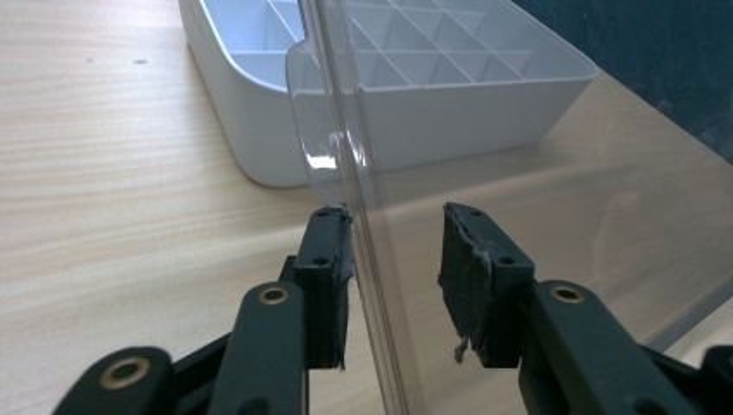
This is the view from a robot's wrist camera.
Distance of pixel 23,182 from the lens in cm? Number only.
20.0

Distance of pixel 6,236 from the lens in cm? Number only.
17.9

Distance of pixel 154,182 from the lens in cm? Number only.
22.3

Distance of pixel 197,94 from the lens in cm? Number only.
28.7

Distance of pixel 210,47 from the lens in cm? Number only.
22.5

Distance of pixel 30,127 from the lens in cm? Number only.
22.5

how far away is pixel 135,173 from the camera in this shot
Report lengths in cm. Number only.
22.4

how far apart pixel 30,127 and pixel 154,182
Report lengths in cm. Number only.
8.4

